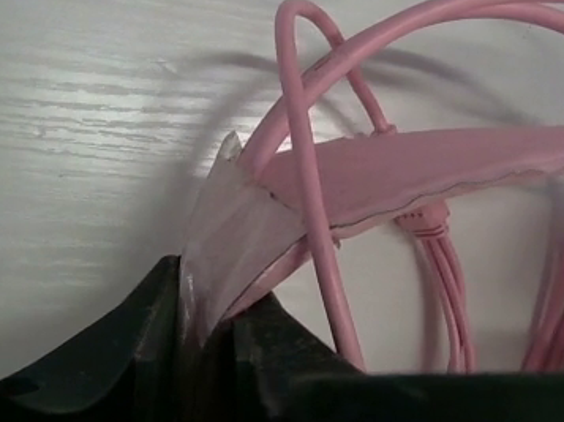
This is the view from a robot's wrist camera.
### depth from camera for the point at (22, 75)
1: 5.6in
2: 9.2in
1

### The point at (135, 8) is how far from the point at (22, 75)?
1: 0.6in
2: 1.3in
2

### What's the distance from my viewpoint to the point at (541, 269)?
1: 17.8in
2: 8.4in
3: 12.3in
2

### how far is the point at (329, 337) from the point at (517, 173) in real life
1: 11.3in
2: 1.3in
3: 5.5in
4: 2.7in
4

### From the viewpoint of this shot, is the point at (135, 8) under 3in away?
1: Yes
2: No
2

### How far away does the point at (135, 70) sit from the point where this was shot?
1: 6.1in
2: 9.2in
1

